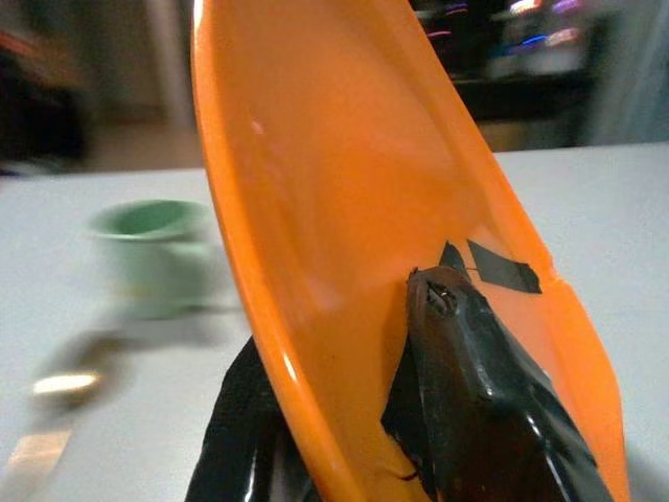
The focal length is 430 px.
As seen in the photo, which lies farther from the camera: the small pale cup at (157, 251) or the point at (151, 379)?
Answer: The farther one is the small pale cup at (157, 251).
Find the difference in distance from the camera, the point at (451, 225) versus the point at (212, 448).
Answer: I'd say 87 mm.
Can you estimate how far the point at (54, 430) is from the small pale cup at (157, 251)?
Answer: About 142 mm.
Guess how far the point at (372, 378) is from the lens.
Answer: Close to 82 mm.
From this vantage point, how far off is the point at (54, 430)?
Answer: I'd estimate 246 mm.
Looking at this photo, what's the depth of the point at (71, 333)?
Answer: I'd estimate 315 mm.
